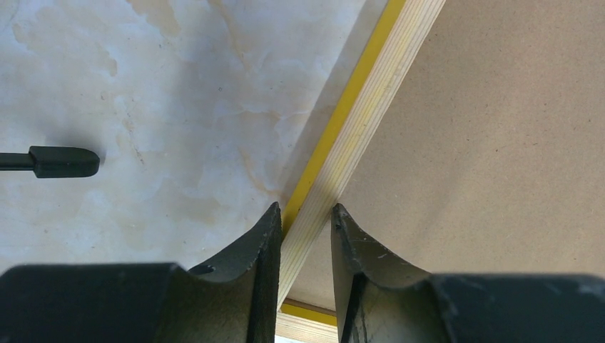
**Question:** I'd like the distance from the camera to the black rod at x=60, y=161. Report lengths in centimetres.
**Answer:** 11.6 centimetres

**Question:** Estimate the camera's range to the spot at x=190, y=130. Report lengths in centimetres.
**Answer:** 13.6 centimetres

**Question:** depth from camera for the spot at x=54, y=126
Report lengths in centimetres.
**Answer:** 12.6 centimetres

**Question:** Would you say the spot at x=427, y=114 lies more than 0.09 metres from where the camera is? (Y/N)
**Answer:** Y

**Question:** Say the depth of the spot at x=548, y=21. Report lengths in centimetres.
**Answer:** 14.5 centimetres

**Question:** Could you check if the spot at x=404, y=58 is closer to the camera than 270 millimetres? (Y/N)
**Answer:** Y

